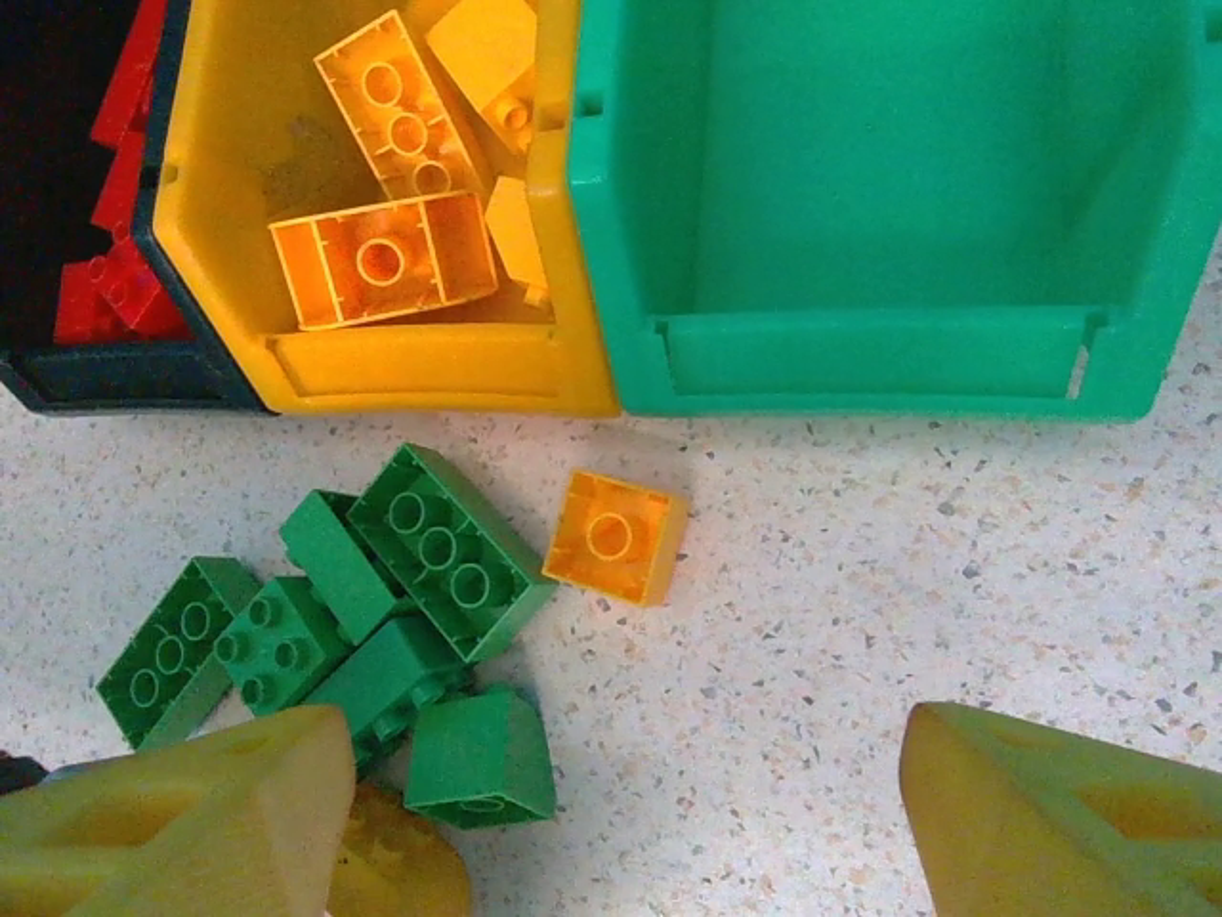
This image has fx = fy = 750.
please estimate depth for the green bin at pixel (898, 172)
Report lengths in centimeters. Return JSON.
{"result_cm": 21.0}
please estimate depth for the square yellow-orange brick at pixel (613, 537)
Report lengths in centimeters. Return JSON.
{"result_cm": 20.9}
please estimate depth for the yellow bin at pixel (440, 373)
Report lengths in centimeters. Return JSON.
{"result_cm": 21.2}
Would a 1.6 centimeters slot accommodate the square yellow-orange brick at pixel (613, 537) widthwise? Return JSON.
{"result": false}
